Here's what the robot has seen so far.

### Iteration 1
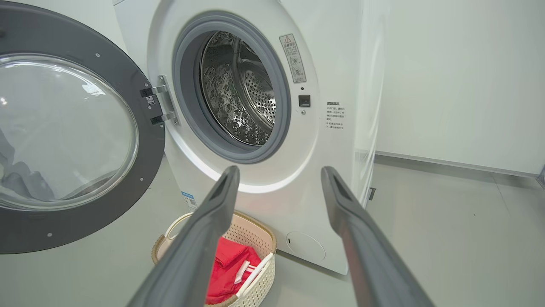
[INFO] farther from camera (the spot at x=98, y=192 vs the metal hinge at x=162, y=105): The metal hinge at x=162, y=105
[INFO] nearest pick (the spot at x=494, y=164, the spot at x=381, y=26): The spot at x=381, y=26
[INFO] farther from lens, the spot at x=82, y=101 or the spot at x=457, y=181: The spot at x=457, y=181

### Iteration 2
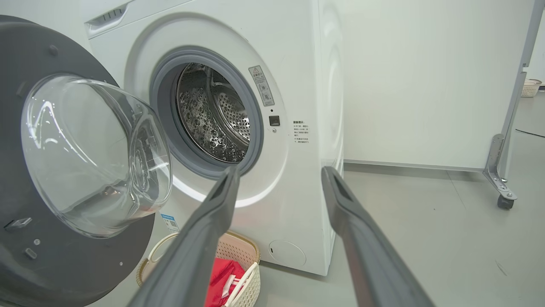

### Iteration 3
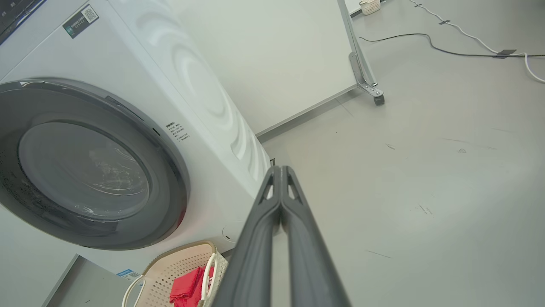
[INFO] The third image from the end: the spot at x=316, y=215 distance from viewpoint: 475 millimetres
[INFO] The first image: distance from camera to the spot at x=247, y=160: 517 millimetres
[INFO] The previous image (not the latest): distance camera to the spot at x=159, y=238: 839 millimetres
